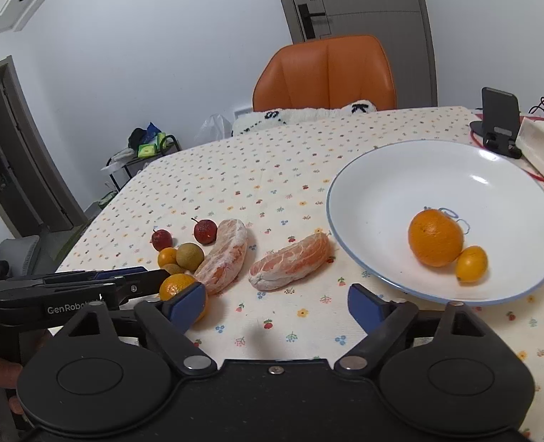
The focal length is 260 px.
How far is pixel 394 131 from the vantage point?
35.9 centimetres

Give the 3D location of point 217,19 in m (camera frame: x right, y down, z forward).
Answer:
(-0.341, -1.252, 1.273)

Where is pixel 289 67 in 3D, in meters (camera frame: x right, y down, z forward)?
(0.055, -0.491, 0.748)

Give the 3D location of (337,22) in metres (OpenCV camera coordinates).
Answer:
(0.381, -1.170, 1.205)

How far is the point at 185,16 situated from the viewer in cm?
125.8

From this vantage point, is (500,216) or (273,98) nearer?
(500,216)

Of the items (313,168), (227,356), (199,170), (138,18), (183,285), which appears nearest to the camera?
(227,356)

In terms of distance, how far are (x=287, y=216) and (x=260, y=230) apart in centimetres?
3.1

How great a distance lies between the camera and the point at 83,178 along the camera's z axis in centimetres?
217.6

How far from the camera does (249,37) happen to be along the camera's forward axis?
1344mm

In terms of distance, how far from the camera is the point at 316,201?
27.5 centimetres

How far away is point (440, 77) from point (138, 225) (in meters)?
1.741

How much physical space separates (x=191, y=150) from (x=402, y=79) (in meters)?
1.480

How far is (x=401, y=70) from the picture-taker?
1317mm

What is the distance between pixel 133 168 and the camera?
1918 mm

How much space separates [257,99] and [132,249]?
0.675 metres

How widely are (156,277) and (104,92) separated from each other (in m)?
2.169

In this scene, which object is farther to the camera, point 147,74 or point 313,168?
point 147,74

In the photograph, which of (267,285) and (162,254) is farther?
(162,254)

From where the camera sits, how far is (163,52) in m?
1.422

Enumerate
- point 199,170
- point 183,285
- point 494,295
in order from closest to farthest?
point 494,295 < point 183,285 < point 199,170

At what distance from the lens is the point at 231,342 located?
0.172 meters

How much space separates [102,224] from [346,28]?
62.59 inches
